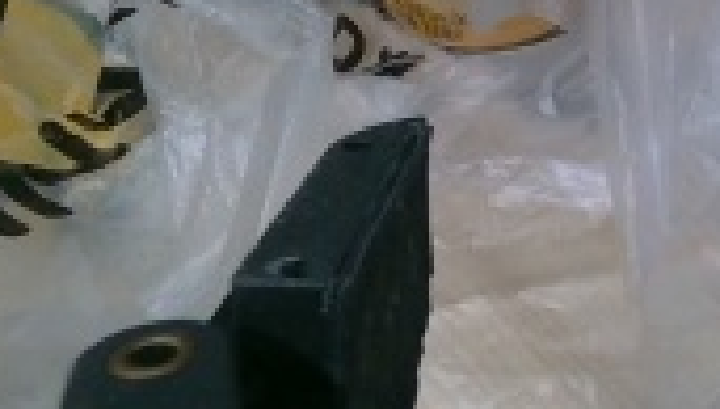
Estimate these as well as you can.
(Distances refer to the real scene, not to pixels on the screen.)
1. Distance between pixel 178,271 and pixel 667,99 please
About 11 centimeters, straight-line.
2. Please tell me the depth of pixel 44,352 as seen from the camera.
It's 17 centimeters away.
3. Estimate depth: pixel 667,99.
18 centimeters from the camera.
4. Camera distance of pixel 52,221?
It's about 20 centimeters away.
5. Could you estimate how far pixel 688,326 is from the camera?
It's about 16 centimeters away.
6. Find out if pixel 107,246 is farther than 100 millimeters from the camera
Yes
